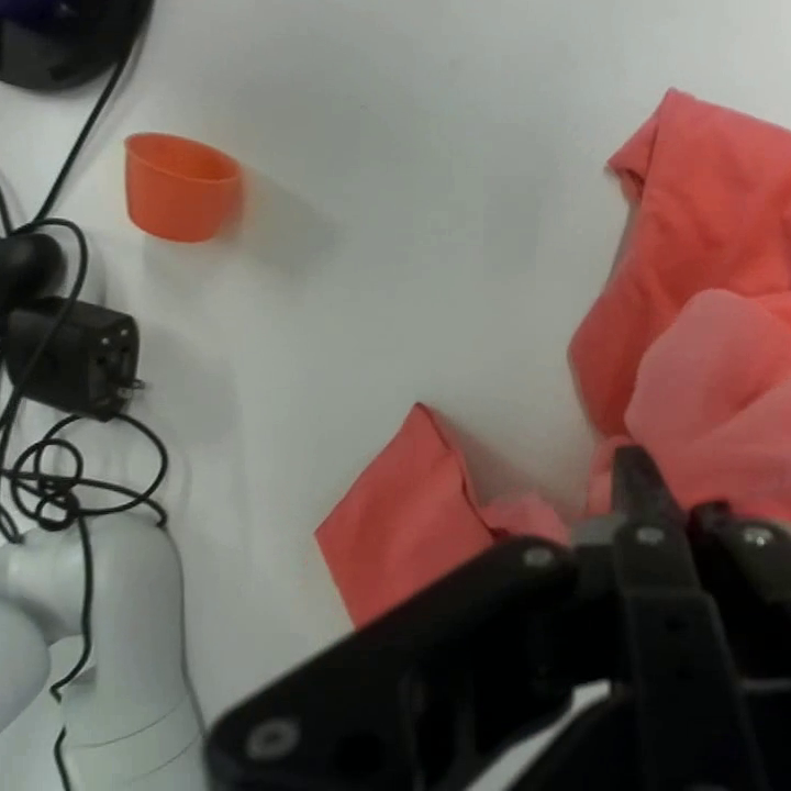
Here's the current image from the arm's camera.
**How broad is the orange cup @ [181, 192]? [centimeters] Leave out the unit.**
6.2

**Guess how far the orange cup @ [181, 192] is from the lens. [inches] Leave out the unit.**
16.4

